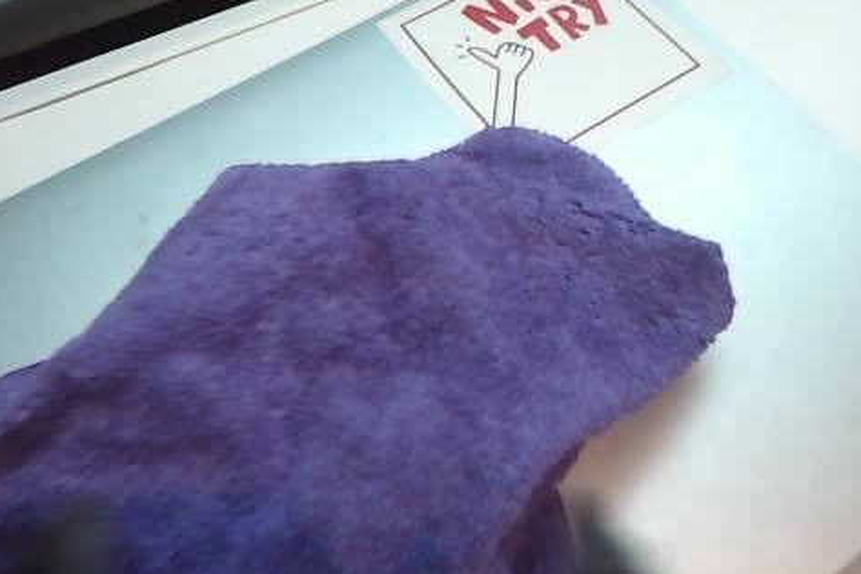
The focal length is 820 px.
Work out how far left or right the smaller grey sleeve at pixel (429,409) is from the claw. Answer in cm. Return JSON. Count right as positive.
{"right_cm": null}
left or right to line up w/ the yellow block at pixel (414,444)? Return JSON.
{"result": null}
